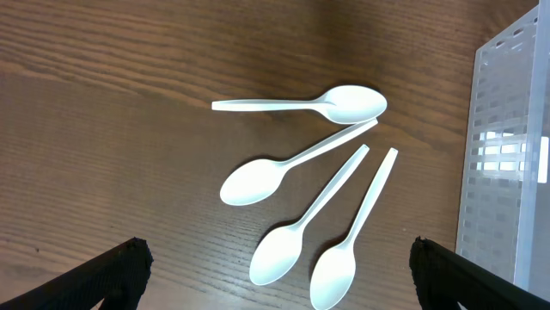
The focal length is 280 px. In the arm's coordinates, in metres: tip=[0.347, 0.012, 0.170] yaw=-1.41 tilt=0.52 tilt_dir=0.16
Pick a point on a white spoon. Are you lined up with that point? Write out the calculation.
White spoon: at (352, 103)
Where the gripper would land: (276, 200)
Error right in the picture ≈ 0.074 m
Error up in the picture ≈ 0.094 m
Picture right, in the arm's axes = (cos(yaw), sin(yaw)) = (cos(-1.41), sin(-1.41)) = (0.160, -0.987)
Picture up, in the arm's axes = (-sin(yaw), cos(yaw)) = (0.987, 0.160)
Move = error right × picture right + error up × picture up = 0.074 × (0.160, -0.987) + 0.094 × (0.987, 0.160) = (0.105, -0.058) m
Target = tip + move = (0.347, 0.012) + (0.105, -0.058) = (0.452, -0.046) m
Length of the move = √(0.105² + (-0.058)²) = 0.120 m
Lined up (within 0.02 m)? 0.120 ≥ 0.02, so no
